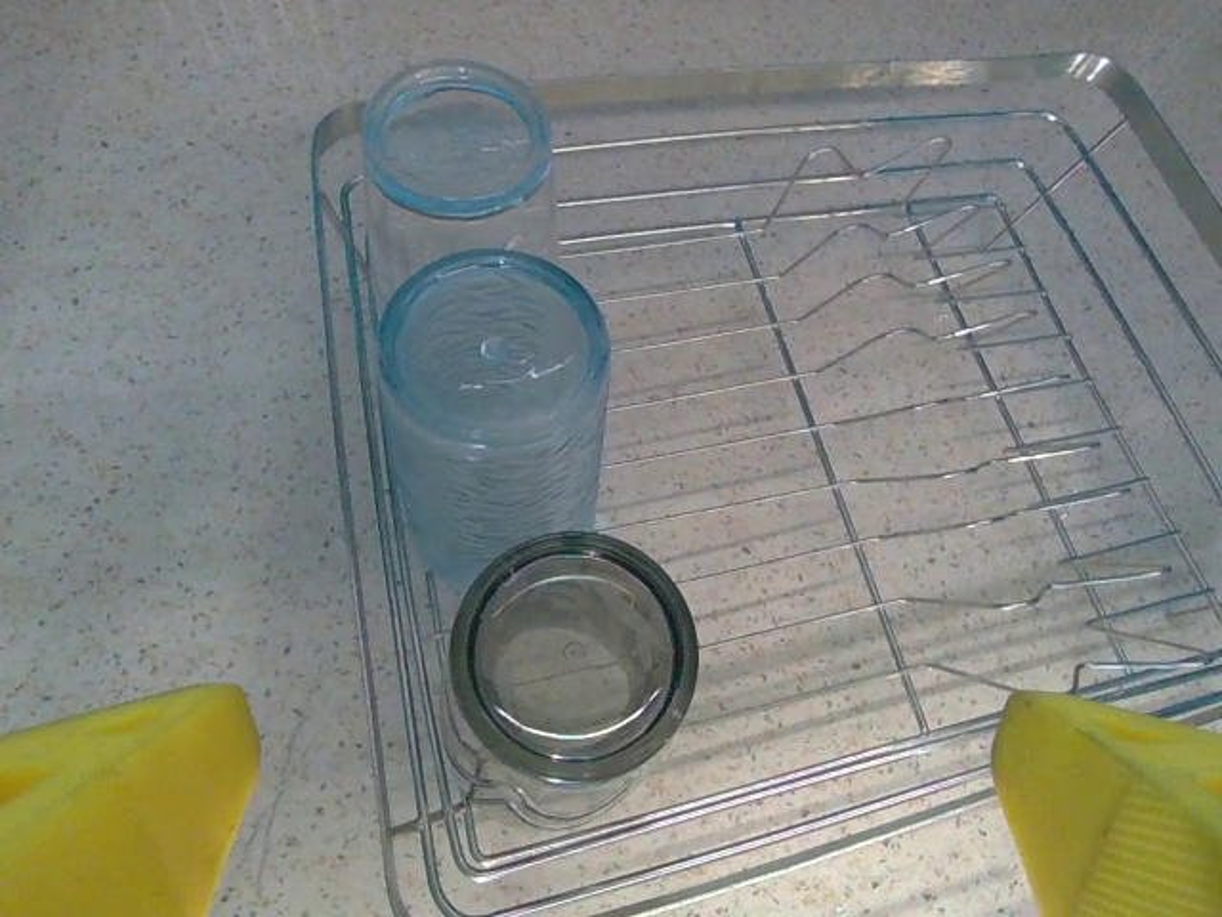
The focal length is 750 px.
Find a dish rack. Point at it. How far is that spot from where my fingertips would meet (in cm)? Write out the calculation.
Where the fingertips would meet: at (620, 730), depth ≈ 9.3 cm
Dish rack: at (913, 430), depth ≈ 40.5 cm
Forward = object depth - fingertip depth = 40.5 - 9.3 = 31.2 cm
Right of the fingertips ≈ 16.4 cm
Down from the fingertips ≈ -4.9 cm
Straight-line distance = √(forward² + right² + down²) = √(31.2² + 16.4² + (-4.9)²) = 35.6 cm
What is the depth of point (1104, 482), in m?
0.408
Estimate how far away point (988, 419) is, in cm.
41.4
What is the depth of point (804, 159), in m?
0.469
